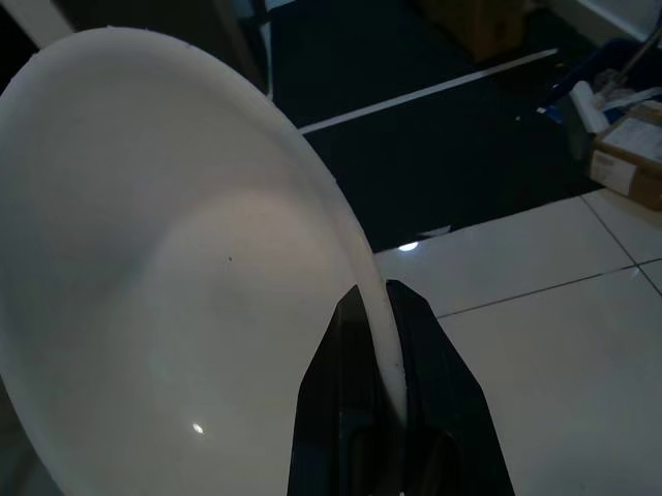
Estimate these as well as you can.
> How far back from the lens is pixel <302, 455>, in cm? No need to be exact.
approx. 6 centimetres
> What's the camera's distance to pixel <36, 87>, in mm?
approx. 101 millimetres
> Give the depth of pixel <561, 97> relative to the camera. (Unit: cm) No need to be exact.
approx. 111 centimetres
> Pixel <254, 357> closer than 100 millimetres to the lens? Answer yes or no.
no
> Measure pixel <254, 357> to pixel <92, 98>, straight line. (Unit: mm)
approx. 82 millimetres
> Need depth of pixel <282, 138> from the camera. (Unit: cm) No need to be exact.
approx. 7 centimetres
